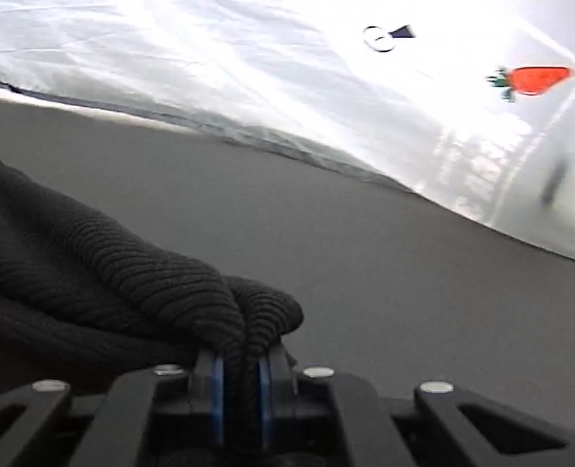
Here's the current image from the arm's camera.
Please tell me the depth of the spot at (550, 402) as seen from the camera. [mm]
approximately 322 mm
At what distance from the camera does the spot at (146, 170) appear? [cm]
approximately 46.5 cm
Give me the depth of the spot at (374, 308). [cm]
approximately 37.2 cm
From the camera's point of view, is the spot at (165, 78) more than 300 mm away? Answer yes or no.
yes
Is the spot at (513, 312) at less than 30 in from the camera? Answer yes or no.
yes
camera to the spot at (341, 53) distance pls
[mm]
approximately 479 mm
